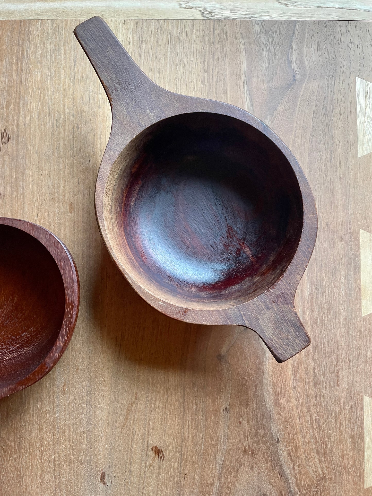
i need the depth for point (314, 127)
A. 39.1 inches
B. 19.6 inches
B.
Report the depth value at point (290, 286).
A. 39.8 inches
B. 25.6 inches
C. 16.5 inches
C.
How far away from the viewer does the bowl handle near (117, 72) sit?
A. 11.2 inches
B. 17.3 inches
B.
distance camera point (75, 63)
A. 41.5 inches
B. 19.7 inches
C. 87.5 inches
B.
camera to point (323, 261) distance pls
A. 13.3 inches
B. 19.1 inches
B.
